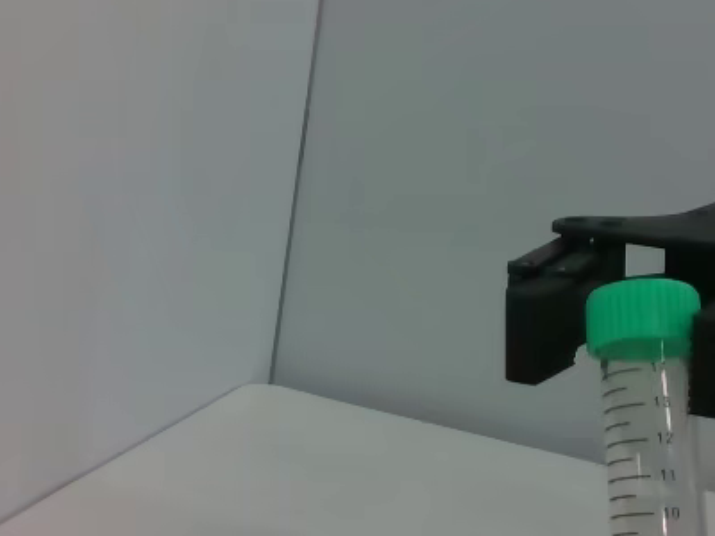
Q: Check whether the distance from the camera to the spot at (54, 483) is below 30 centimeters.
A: no
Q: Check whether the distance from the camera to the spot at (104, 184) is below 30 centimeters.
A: no
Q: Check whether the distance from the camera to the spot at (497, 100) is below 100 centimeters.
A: yes
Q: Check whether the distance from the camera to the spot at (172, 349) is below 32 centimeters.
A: no
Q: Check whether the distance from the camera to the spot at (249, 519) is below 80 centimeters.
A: yes
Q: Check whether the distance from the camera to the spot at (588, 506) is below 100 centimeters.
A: yes
